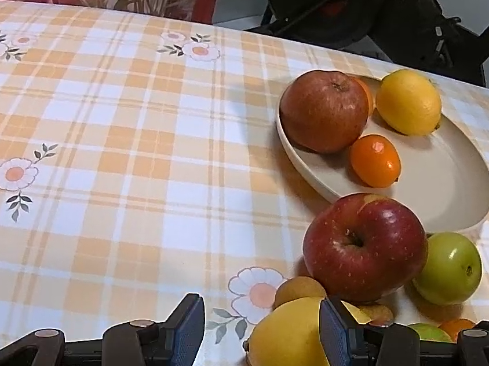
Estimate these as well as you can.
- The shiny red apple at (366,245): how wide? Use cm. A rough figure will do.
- 6 centimetres
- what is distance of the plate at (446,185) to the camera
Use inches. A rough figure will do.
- 14 inches
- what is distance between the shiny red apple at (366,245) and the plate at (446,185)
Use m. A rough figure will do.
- 0.18 metres
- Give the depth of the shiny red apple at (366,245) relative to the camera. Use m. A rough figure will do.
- 0.22 metres
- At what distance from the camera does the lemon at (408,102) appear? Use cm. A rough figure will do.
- 36 centimetres
